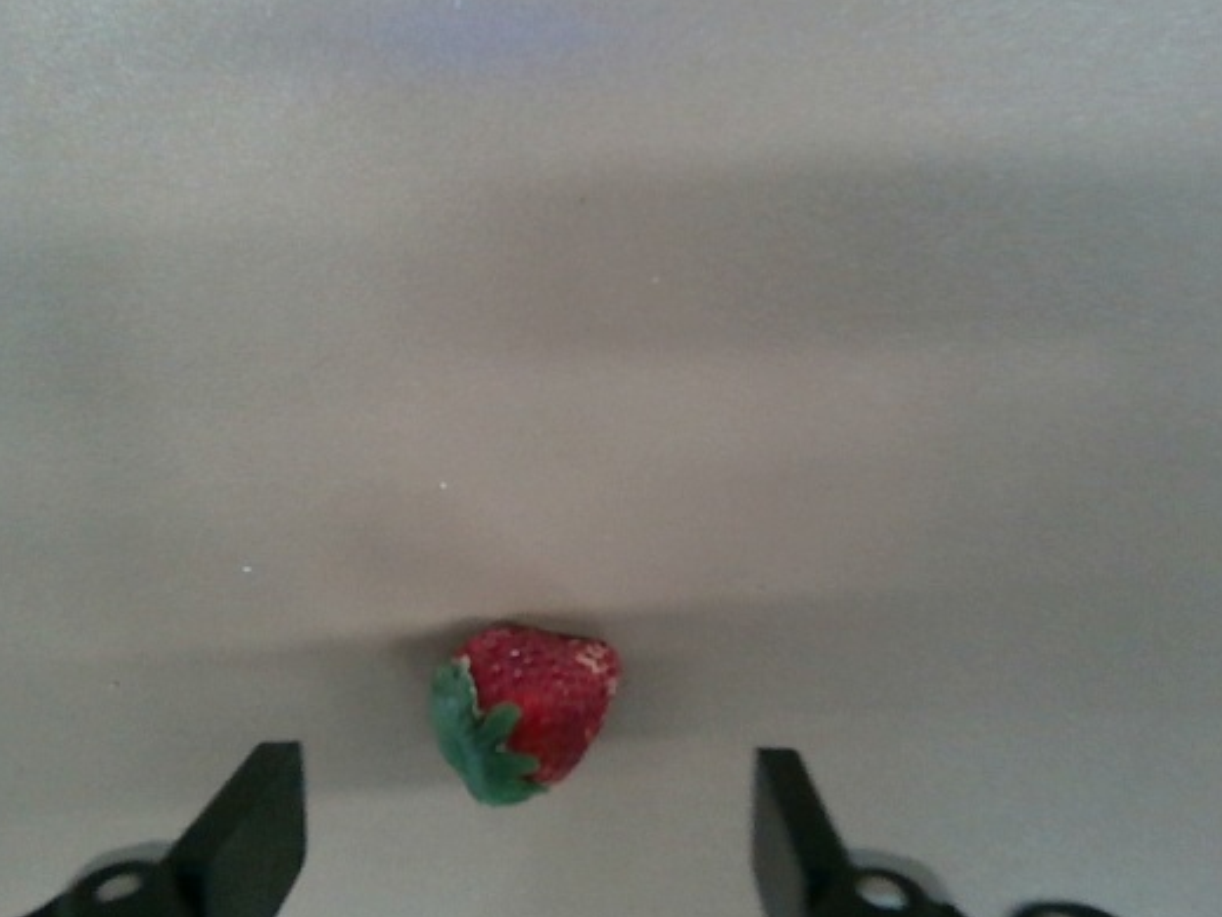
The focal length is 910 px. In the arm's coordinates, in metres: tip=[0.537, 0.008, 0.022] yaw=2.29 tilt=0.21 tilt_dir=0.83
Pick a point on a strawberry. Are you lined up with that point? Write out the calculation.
Strawberry: at (525, 694)
Where the gripper would land: (536, 774)
Error right in the picture ≈ -0.002 m
Error up in the picture ≈ 0.013 m
Picture right, in the arm's axes = (cos(yaw), sin(yaw)) = (cos(2.29), sin(2.29)) = (-0.659, 0.752)
Picture up, in the arm's axes = (-sin(yaw), cos(yaw)) = (-0.752, -0.659)
Move = error right × picture right + error up × picture up = -0.002 × (-0.659, 0.752) + 0.013 × (-0.752, -0.659) = (-0.008, -0.010) m
Goal = tip + move = (0.537, 0.008) + (-0.008, -0.010) = (0.529, -0.002) m
Distance to move = √((-0.008)² + (-0.010)²) = 0.013 m
Lined up (within 0.02 m)? 0.013 < 0.02, so yes
